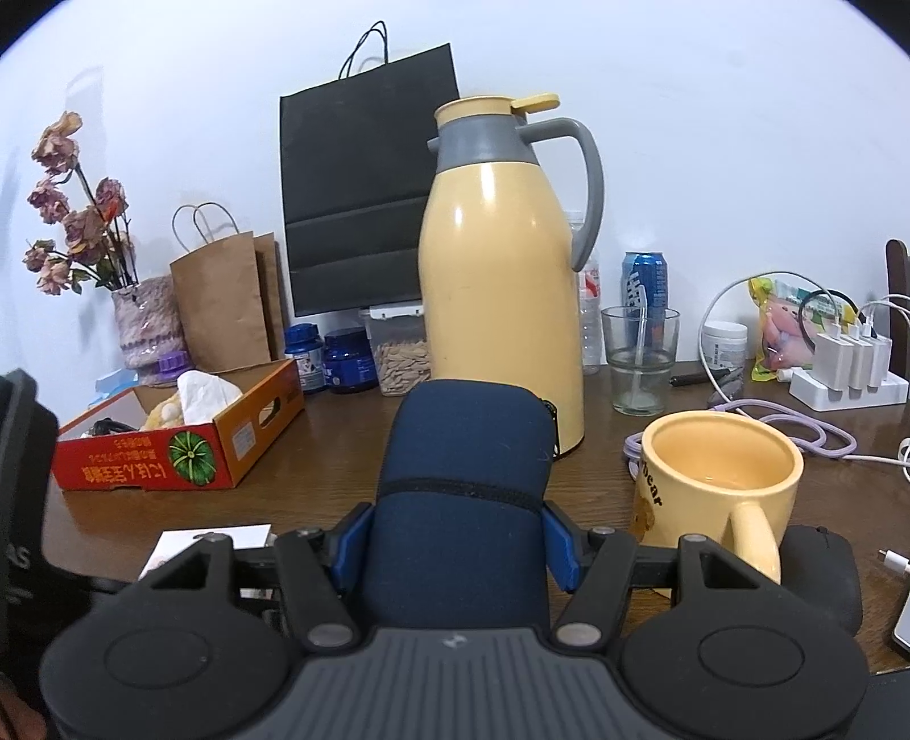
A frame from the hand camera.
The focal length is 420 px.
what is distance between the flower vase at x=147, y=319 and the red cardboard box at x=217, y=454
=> 42.3 centimeters.
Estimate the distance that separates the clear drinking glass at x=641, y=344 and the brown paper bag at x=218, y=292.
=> 59.0 centimeters.
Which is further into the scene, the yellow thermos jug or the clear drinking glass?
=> The clear drinking glass.
